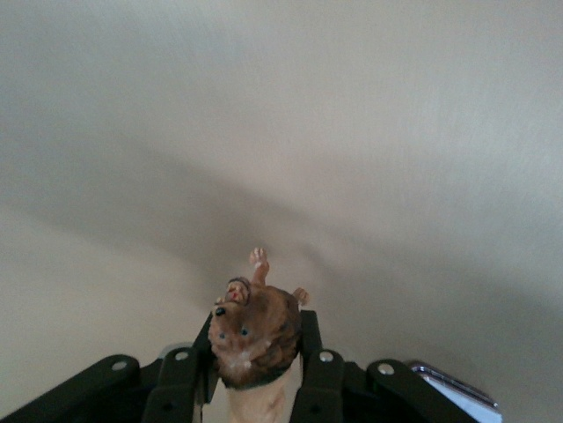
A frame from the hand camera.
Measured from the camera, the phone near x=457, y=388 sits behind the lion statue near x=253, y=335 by twelve centimetres.
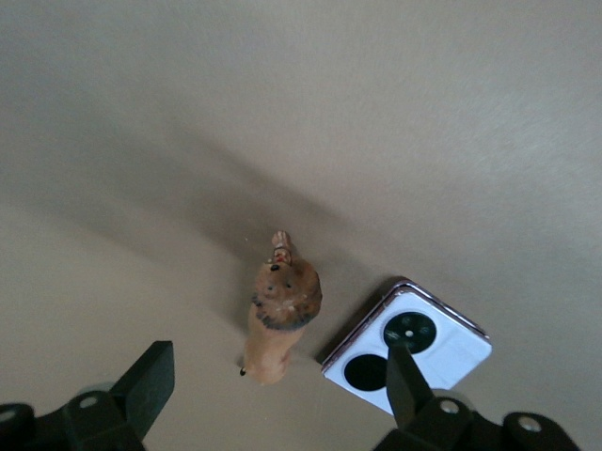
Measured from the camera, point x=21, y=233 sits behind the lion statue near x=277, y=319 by eight centimetres.
